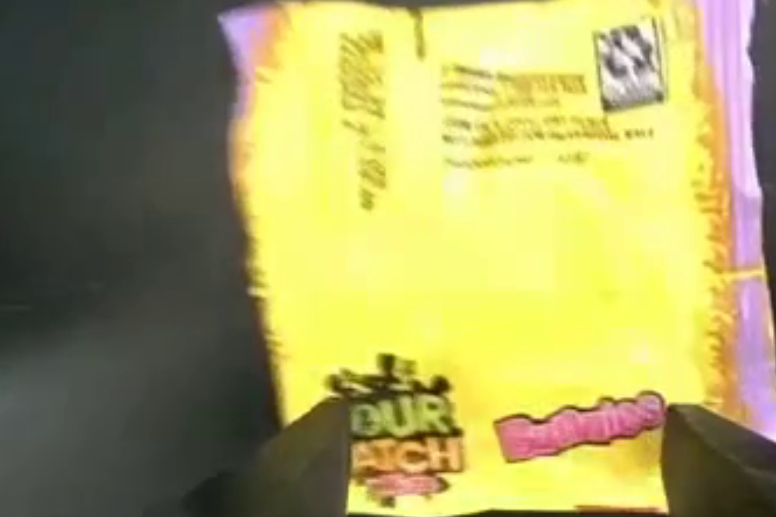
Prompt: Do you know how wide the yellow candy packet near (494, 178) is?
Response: approximately 8.3 centimetres

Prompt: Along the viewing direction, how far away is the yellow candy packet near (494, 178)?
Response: approximately 12.2 centimetres

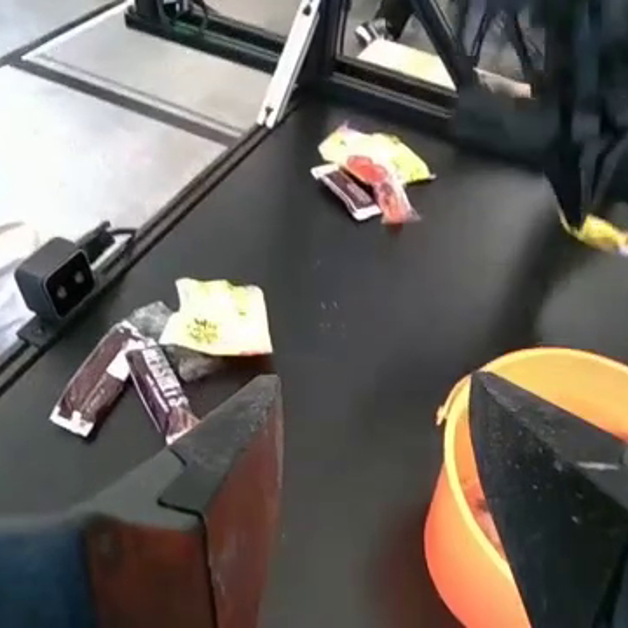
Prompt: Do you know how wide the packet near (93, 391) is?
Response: approximately 3.3 centimetres

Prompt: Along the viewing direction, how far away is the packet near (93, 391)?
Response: approximately 37.8 centimetres

